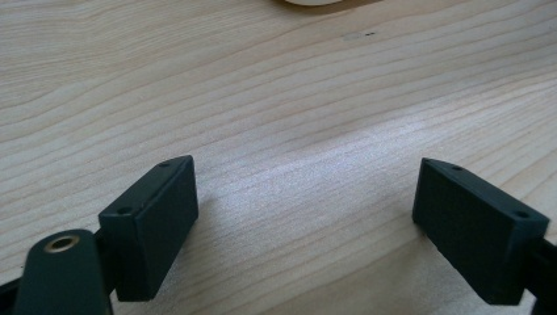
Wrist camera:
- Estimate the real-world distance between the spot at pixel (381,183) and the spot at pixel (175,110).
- 0.092 m
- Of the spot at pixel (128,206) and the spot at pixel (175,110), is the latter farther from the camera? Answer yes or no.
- yes
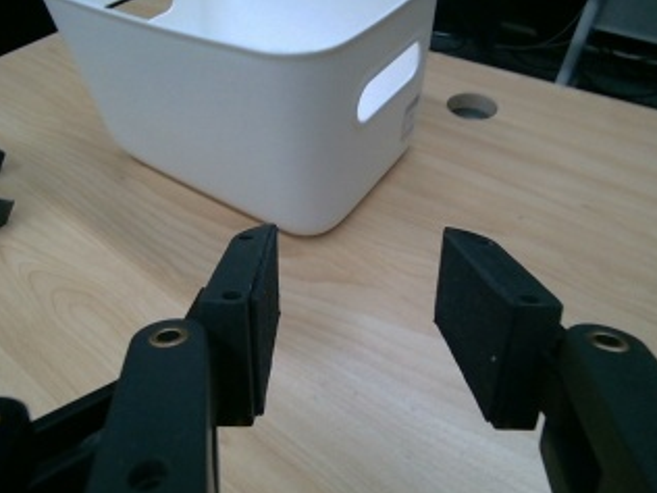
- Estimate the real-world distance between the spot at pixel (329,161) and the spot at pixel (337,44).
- 0.073 m
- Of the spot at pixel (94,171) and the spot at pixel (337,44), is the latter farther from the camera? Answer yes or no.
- no
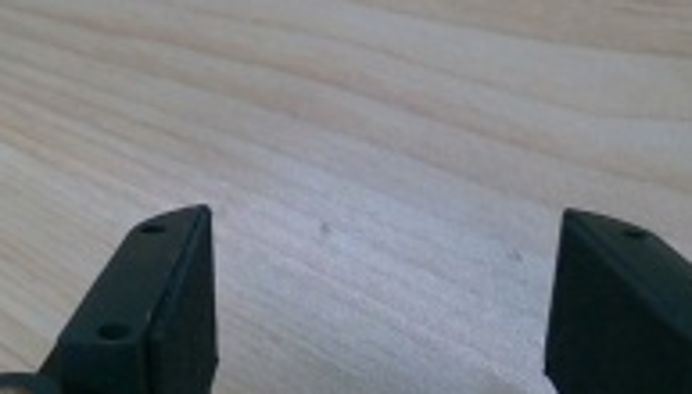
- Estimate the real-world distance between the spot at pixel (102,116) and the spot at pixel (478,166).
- 0.074 m
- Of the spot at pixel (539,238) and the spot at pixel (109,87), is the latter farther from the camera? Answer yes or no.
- yes
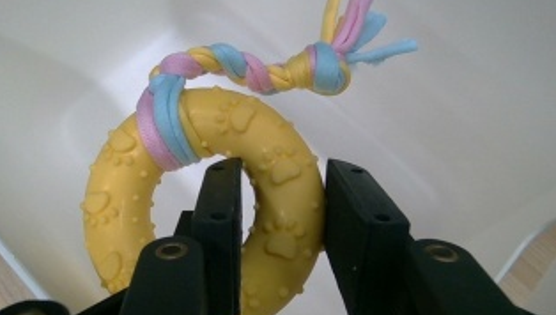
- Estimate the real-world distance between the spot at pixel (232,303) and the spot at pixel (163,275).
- 0.019 m
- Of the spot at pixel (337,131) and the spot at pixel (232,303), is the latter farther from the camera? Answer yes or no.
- no
